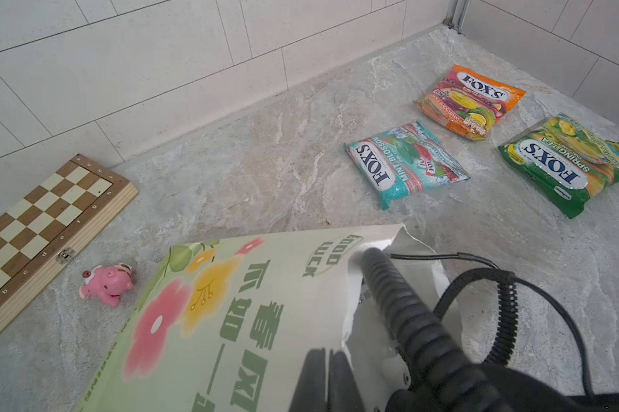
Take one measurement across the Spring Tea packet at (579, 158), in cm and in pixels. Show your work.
Physical size ≈ 13.3 cm
Edges: (551, 118), (602, 190)
Size in the image = √((602 - 551)² + (190 - 118)²) = 88 px
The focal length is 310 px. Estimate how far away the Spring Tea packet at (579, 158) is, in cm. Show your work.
Distance from the camera = focal length · physical size / size in the image = 310 · 13.3 / 88 = 46.9 cm
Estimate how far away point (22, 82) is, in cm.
41.6
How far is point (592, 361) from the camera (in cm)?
33.5
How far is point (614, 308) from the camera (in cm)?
36.6
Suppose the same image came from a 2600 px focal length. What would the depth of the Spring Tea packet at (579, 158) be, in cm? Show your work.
Distance from the camera = focal length · physical size / size in the image = 2600 · 13.3 / 88 = 393.0 cm
